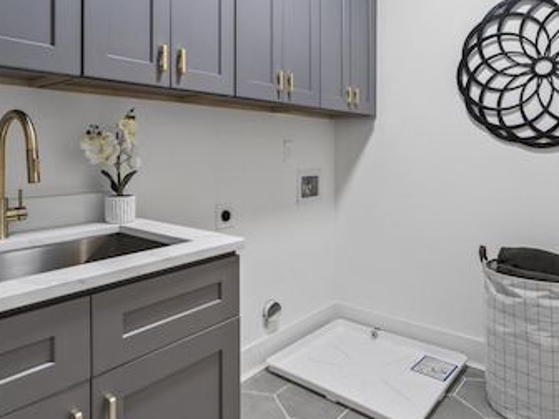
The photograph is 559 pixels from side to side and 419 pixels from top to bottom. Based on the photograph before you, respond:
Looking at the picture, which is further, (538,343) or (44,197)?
(538,343)

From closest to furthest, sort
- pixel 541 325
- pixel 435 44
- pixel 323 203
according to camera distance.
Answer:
pixel 541 325, pixel 435 44, pixel 323 203

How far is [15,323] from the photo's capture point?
0.87 m

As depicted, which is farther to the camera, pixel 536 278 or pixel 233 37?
pixel 536 278

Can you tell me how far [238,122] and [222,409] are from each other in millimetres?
1306

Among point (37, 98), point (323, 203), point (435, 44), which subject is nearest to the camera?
point (37, 98)

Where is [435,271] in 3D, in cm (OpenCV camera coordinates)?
(88, 34, 256)

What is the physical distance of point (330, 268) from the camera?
9.64 ft

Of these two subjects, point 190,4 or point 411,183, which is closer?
point 190,4

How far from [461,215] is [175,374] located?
1804mm

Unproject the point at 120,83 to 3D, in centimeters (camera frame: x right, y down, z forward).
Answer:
(-51, -41, 134)

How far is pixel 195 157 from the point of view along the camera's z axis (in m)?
1.97

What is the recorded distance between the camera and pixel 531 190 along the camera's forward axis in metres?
2.20

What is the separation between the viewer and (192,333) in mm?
1250

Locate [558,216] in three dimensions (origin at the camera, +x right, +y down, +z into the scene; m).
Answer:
(1.34, 0.02, 2.15)

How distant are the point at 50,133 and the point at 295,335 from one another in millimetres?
1776

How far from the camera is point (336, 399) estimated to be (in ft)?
6.87

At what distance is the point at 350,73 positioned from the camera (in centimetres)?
235

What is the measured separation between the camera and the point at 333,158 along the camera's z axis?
290cm

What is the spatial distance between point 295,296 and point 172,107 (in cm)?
136

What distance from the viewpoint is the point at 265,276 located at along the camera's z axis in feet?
7.90

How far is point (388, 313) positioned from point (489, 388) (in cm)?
75

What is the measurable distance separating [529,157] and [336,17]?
121cm
